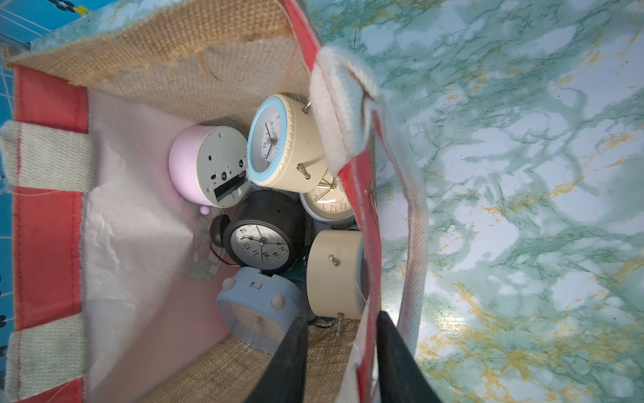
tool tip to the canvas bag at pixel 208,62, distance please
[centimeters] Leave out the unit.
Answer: 15.5
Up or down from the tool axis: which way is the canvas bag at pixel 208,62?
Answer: up
